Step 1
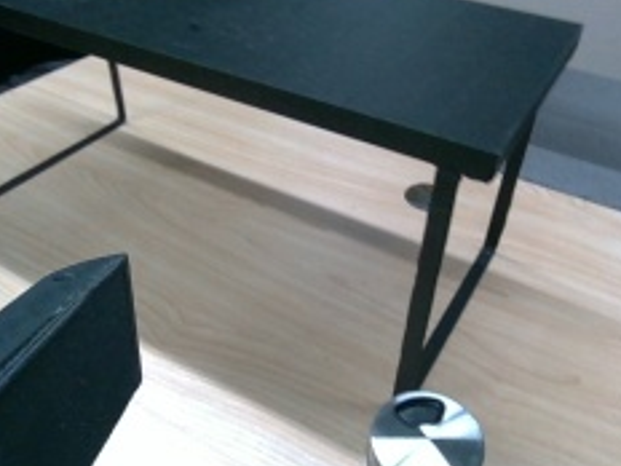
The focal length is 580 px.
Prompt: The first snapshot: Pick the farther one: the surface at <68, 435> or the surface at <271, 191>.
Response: The surface at <271, 191>

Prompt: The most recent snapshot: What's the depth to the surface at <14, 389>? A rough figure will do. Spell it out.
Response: Six centimetres

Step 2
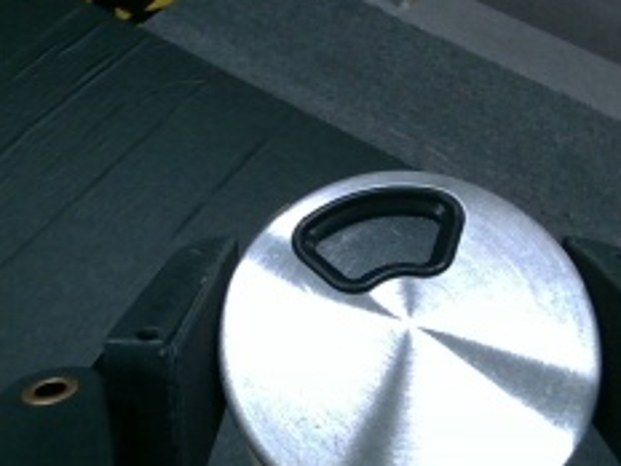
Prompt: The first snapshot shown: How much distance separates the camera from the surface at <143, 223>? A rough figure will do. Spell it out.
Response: Forty-eight centimetres

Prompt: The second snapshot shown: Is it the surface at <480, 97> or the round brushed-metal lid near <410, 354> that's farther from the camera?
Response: The surface at <480, 97>

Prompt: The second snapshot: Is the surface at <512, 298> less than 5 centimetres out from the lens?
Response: No

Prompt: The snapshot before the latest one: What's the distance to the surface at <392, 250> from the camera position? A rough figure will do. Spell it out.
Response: Forty-six centimetres

